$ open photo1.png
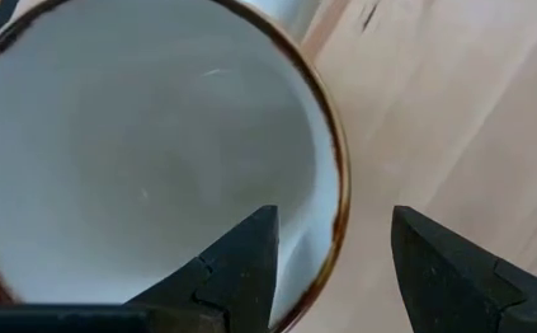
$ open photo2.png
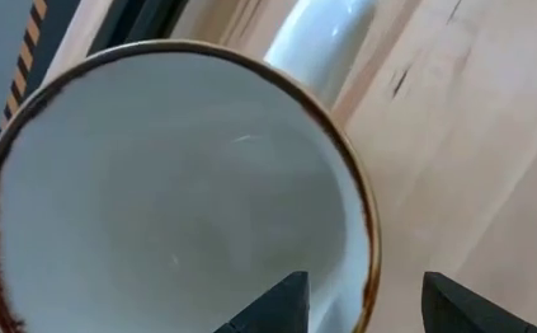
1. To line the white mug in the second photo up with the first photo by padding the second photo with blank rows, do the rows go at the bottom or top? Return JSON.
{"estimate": "bottom"}
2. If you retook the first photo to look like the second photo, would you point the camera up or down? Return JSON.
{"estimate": "up"}
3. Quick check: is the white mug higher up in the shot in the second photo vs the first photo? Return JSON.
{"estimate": "no"}
